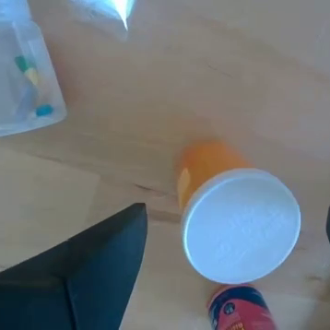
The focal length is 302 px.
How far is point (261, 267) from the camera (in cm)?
11.3
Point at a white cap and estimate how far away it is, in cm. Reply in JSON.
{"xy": [238, 224], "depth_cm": 10.4}
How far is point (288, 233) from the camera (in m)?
0.110
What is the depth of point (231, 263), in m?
0.108
